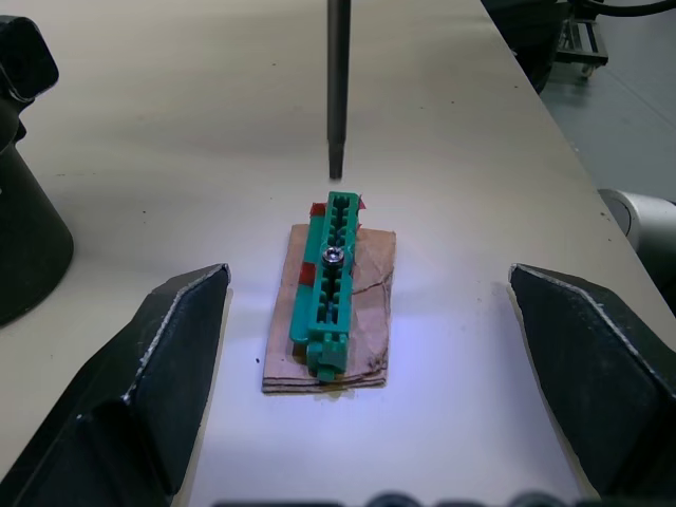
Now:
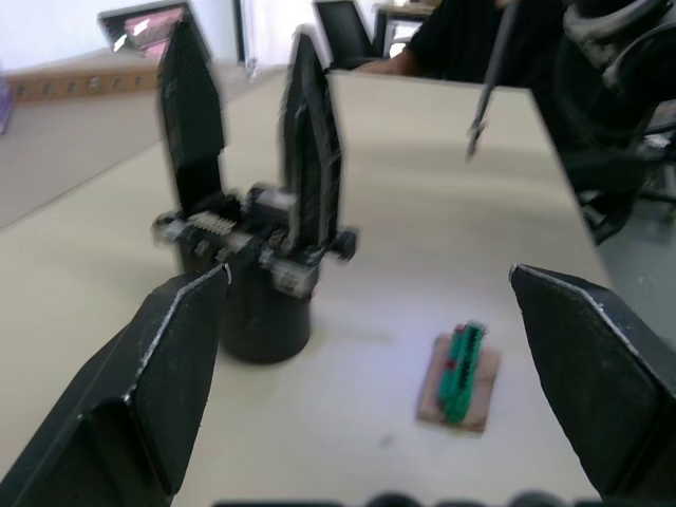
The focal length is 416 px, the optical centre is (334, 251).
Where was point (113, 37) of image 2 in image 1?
out of view
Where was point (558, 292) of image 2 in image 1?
on the gripper
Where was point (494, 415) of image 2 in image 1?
[392, 354]
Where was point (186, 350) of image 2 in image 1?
on the gripper
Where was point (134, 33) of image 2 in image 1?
out of view
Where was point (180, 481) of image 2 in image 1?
on the gripper
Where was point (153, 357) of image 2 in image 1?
on the gripper
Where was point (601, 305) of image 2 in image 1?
on the gripper
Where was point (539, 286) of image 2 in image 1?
on the gripper
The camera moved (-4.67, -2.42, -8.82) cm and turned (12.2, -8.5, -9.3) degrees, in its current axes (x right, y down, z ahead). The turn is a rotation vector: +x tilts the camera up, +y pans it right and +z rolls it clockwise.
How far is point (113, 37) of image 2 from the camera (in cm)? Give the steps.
Same point in image 1: out of view, so can't triangulate
Depth ≈ 81.1 cm
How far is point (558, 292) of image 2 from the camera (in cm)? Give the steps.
Same point in image 1: it moves with the camera, so can't triangulate
Depth ≈ 8.1 cm
